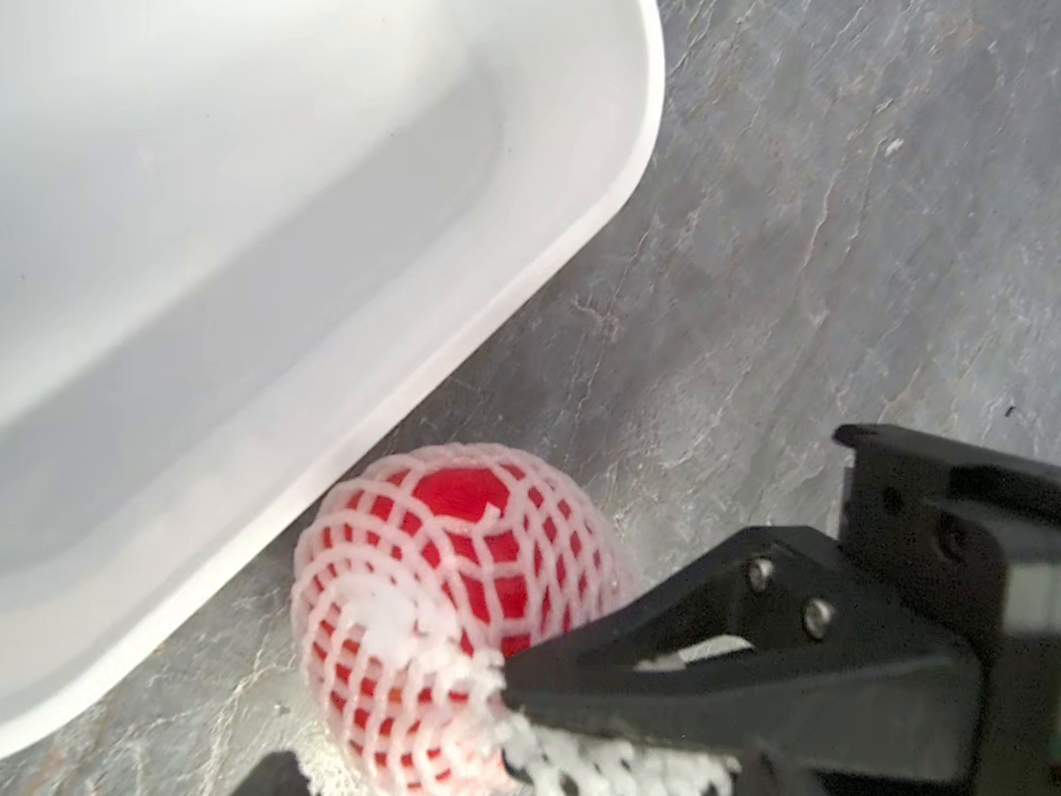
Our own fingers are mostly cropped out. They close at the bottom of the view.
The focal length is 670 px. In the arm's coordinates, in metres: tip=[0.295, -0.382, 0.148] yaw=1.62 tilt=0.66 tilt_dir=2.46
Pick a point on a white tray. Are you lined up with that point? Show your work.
White tray: at (76, 149)
Going straight down, the gripper lands at: (323, 585)
Error right in the picture ≈ -0.064 m
Error up in the picture ≈ 0.115 m
Picture right, in the arm's axes = (cos(yaw), sin(yaw)) = (cos(1.62), sin(1.62)) = (-0.049, 0.999)
Picture up, in the arm's axes = (-sin(yaw), cos(yaw)) = (-0.999, -0.049)
Move = error right × picture right + error up × picture up = -0.064 × (-0.049, 0.999) + 0.115 × (-0.999, -0.049) = (-0.112, -0.070) m
New position = tip + move = (0.295, -0.382) + (-0.112, -0.070) = (0.183, -0.452) m
Length of the move = √((-0.112)² + (-0.070)²) = 0.132 m
Lined up (within 0.02 m)? 0.132 ≥ 0.02, so no
